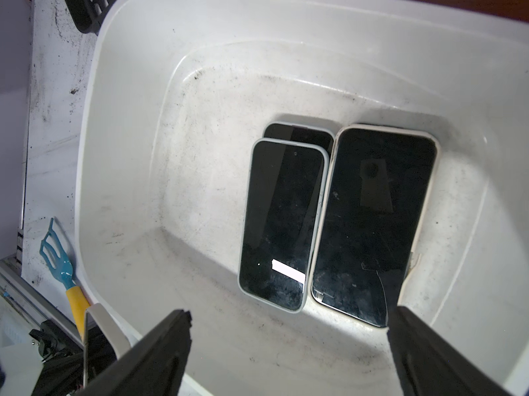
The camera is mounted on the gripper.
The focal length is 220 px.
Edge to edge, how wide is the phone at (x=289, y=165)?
7.4 cm

